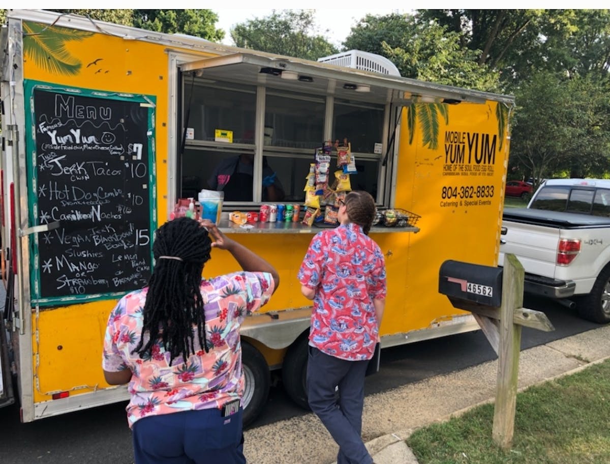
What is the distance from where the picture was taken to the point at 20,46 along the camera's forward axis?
2.71m

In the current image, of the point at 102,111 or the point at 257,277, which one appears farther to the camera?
the point at 102,111

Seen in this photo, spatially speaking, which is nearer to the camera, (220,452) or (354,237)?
(220,452)

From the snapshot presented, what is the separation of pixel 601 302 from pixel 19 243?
708cm

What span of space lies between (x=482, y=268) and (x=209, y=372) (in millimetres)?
2256

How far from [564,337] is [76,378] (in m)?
5.74

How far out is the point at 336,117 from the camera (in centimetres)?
423

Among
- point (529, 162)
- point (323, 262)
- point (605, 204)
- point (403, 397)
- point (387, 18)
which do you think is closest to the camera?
point (323, 262)

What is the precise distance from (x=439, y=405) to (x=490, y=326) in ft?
3.81

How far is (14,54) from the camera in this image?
2699 millimetres

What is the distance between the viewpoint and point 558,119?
20.3 meters

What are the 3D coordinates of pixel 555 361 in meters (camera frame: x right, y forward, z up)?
(2.73, 5.26, -1.42)

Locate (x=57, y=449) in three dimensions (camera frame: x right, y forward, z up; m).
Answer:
(-1.76, 3.43, -1.55)

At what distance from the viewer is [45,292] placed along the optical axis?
2.96 meters

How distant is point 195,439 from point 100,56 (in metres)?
2.35

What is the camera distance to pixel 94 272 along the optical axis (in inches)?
122

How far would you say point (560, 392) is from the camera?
4199 millimetres

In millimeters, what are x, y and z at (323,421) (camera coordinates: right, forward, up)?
(113, 2941, -1155)

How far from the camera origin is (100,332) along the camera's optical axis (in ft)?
10.4

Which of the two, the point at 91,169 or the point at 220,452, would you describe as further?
the point at 91,169

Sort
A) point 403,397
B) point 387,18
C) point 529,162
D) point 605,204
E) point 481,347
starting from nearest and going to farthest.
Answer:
point 403,397
point 481,347
point 605,204
point 387,18
point 529,162

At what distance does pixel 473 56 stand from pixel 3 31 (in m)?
20.1

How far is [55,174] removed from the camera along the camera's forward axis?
290cm
